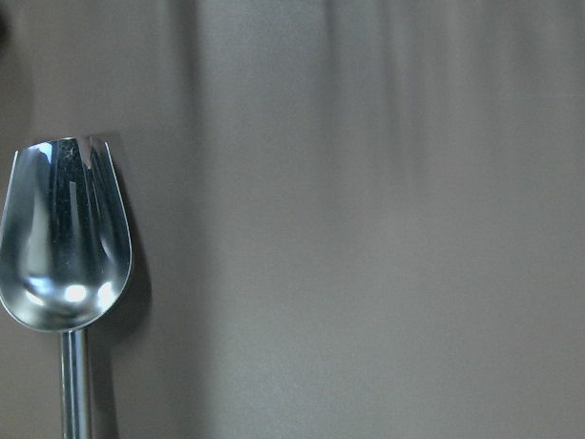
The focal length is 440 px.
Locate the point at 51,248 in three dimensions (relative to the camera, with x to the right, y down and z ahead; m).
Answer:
(-0.177, 0.021, 0.323)

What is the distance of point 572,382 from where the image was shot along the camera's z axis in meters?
0.362

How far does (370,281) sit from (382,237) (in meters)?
0.037

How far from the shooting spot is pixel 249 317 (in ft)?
1.169

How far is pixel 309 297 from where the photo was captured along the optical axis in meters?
0.357

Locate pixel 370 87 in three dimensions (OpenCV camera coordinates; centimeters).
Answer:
(6.3, -10.7, 35.8)

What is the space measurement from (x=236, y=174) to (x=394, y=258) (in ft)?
0.477

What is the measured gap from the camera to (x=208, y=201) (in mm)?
355

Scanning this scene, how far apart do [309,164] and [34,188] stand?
20.9 centimetres

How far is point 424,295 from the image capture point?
35.9cm

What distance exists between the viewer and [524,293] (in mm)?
361

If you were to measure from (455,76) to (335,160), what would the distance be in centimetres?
12.0

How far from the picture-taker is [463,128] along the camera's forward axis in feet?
1.181

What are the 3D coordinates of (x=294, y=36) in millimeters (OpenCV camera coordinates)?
(2, -148, 357)

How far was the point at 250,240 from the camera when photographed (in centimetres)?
35.6

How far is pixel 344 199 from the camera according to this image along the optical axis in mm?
358

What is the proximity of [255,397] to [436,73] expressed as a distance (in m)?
0.301

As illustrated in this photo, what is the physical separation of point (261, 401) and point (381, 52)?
0.298m

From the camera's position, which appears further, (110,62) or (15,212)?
(110,62)

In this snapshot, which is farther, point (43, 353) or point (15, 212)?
point (43, 353)

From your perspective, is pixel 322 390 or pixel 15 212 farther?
pixel 322 390
